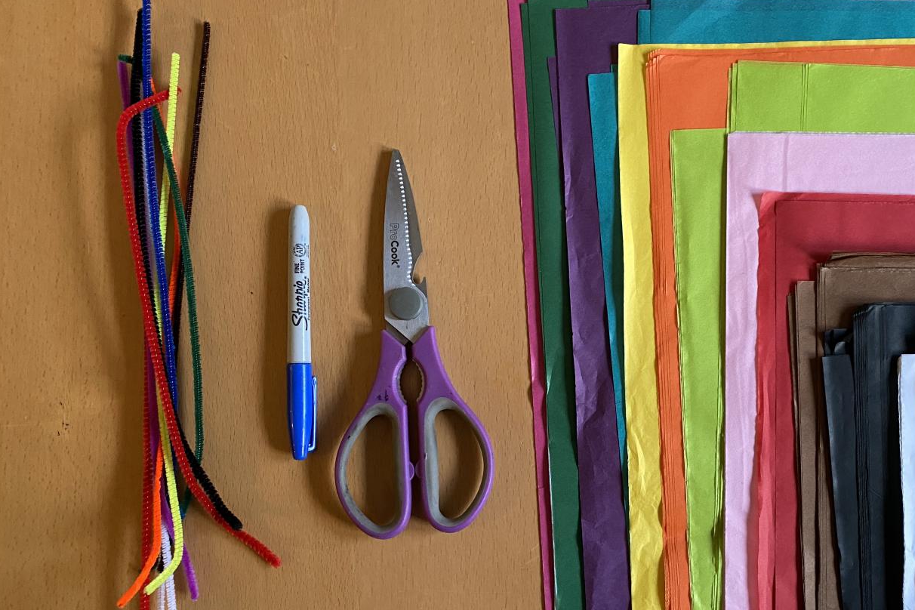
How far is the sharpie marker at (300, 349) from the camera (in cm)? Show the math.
Edges: (302, 205), (302, 460)
True size across the view: about 17.0 cm
Size in pixels = 460 - 205 = 255 px
Focal length: about 810 px
Depth = focal length * true size / size in pixels = 810 * 17.0 / 255 = 54.0 cm
